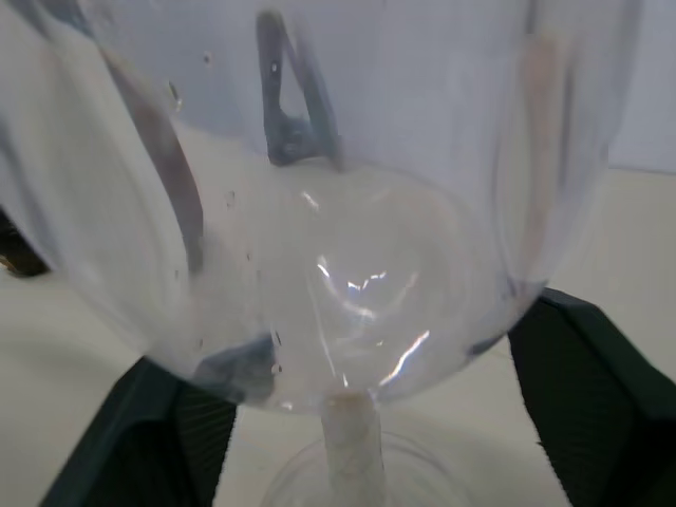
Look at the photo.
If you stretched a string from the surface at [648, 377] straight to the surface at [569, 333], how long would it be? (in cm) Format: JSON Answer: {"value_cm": 1.2}
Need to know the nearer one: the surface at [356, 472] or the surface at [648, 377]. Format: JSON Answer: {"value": "surface at [648, 377]"}
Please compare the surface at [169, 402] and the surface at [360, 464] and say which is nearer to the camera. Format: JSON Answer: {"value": "surface at [169, 402]"}
